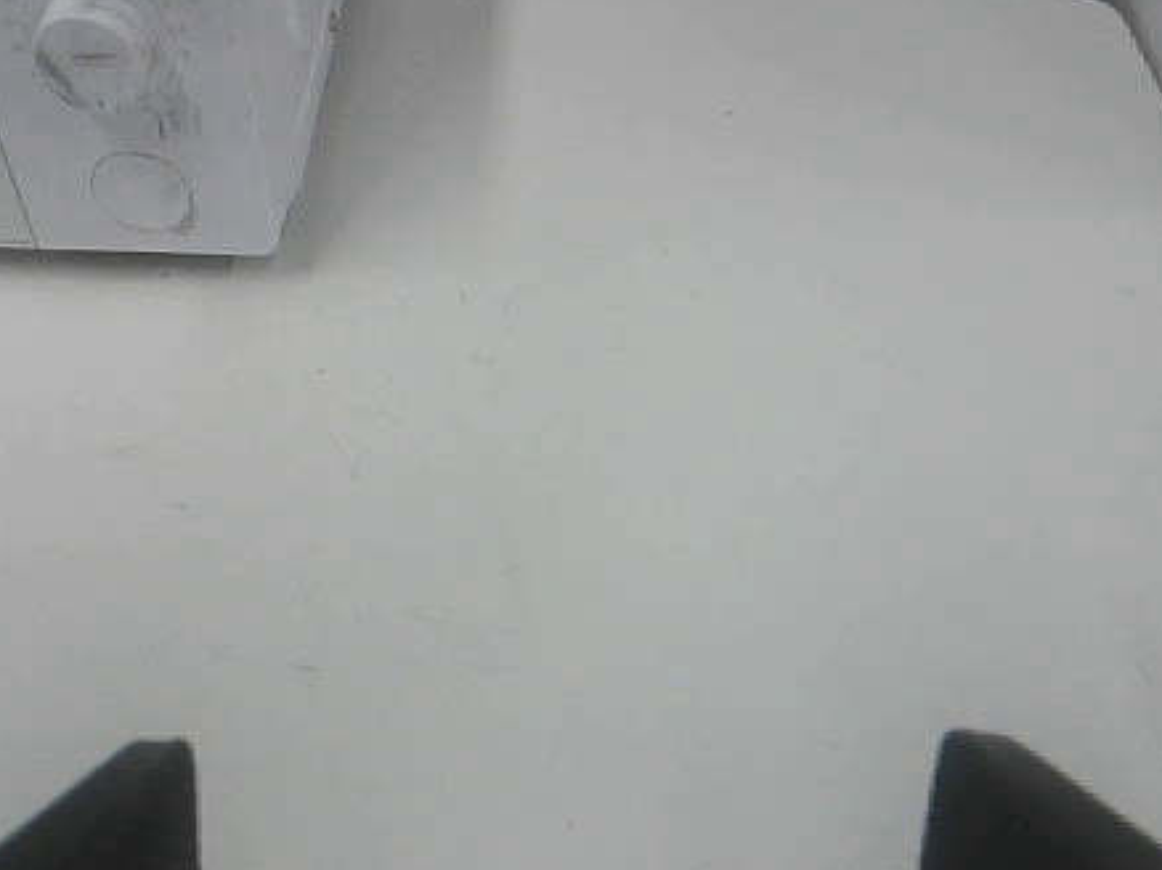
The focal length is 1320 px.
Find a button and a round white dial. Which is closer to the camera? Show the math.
Button: at (141, 192), depth ≈ 49.3 cm
Round white dial: at (94, 41), depth ≈ 42.9 cm
Comparison: 42.9 < 49.3
Answer: round white dial
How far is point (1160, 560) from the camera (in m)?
0.452
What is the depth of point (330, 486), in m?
0.463
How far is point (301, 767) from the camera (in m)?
0.392
